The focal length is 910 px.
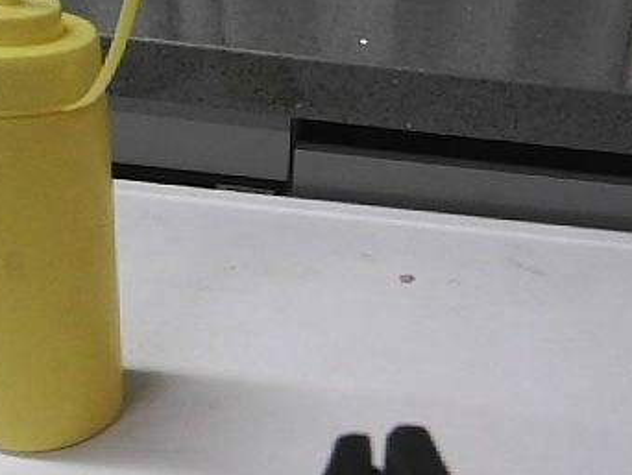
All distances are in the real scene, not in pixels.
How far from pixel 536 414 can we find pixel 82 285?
0.208m

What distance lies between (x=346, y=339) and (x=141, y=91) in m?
0.223

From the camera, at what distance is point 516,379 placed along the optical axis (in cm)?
43.2

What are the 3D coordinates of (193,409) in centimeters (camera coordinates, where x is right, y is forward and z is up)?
(-5.4, 40.3, -7.5)

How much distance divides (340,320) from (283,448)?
0.103m

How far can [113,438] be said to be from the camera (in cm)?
38.3

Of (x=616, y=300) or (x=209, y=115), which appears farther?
(x=209, y=115)

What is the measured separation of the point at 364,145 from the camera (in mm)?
595

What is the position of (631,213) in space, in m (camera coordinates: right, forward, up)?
(0.206, 0.584, 0.016)

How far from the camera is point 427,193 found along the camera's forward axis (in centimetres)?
59.6

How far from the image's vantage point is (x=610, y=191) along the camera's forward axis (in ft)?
1.899

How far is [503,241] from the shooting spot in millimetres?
561

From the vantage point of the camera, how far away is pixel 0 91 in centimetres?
30.4

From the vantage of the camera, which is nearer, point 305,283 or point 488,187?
point 305,283

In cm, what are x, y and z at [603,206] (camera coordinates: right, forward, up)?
(18.8, 58.4, 2.1)

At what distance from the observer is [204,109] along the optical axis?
586 mm

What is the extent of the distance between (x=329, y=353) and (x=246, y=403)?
5.5 cm

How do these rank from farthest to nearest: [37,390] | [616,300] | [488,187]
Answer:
[488,187] → [616,300] → [37,390]

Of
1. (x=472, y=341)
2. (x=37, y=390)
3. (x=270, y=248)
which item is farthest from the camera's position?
(x=270, y=248)

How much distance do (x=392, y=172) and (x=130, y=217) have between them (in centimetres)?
16.8

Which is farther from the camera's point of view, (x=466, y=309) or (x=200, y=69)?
(x=200, y=69)

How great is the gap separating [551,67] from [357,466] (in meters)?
0.508

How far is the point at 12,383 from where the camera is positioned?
354 millimetres
